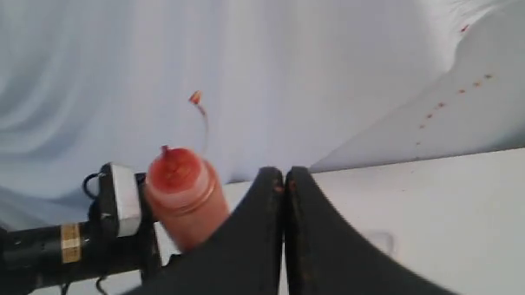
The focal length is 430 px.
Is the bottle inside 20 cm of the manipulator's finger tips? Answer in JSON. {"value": false}
